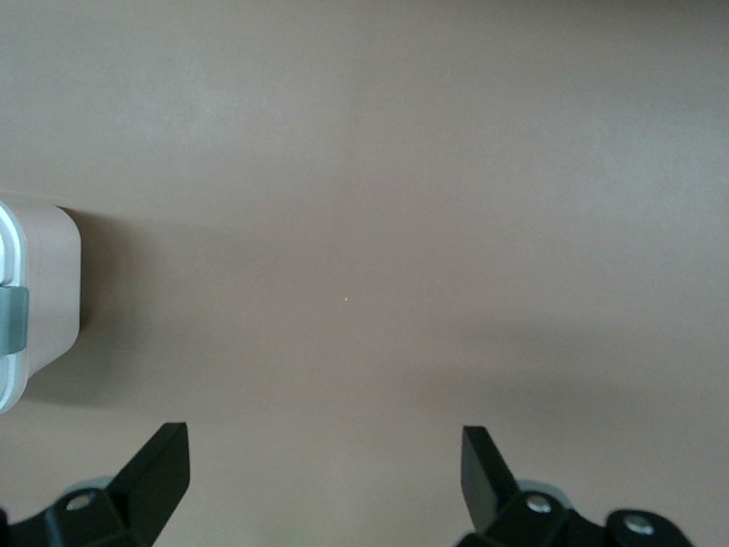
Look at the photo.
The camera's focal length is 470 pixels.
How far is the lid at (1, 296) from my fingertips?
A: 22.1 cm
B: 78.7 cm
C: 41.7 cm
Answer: C: 41.7 cm
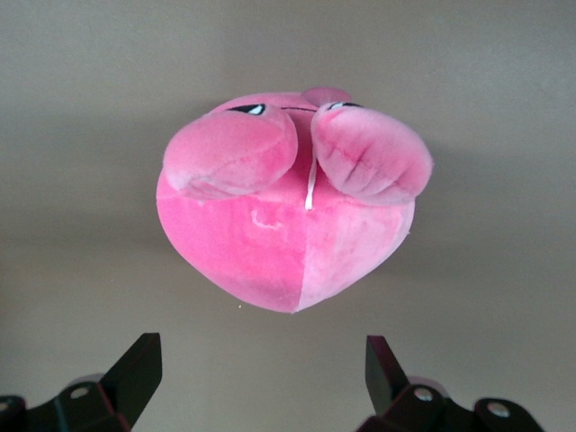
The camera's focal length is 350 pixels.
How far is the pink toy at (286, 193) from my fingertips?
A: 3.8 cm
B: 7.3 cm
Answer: B: 7.3 cm
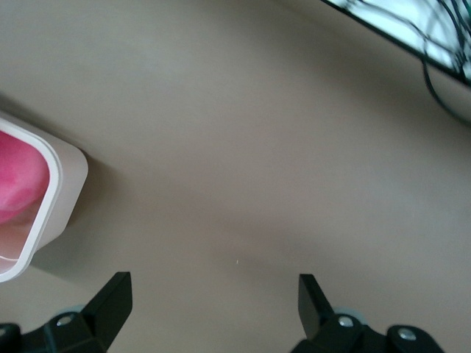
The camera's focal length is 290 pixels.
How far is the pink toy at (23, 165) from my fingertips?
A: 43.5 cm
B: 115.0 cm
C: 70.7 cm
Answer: A: 43.5 cm
